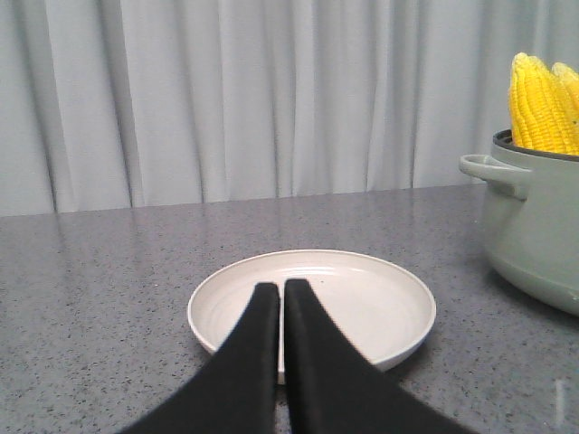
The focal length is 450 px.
What is the depth gap between the gripper fingertips and the cream plate, along the approach direction only?
Options: 4 inches | 6 inches | 9 inches
Answer:
9 inches
Is the pot leftward or rightward of the gripper?
Options: left | right
Answer:
right
Is the pot beyond where the jaws end up after a 5 inches advance along their pointing direction?
Options: Yes | No
Answer:
Yes
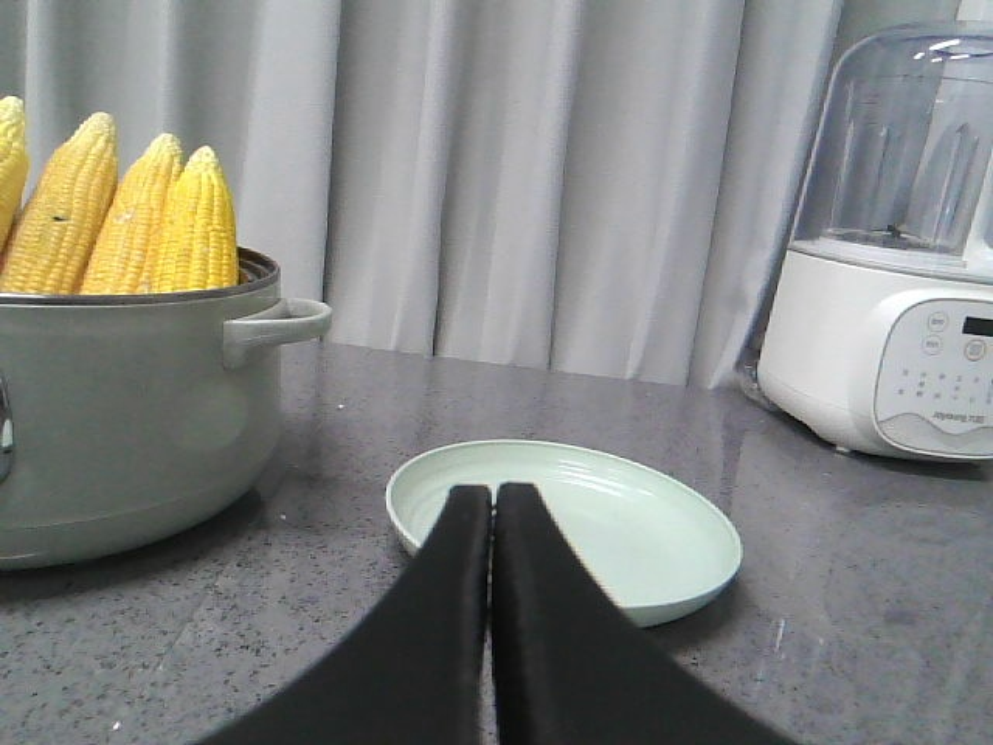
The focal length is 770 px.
What is the depth gap between the gripper fingertips and the cream plate, along the approach direction only?
Options: 37 inches | 10 inches | 20 inches | 6 inches
Answer:
10 inches
Is the cream plate leftward or rightward of the gripper?
Options: left | right
Answer:
right
Is the corn at 53,236 beyond where the jaws end up after a 20 inches advance along their pointing direction?
Options: Yes | No
Answer:
No
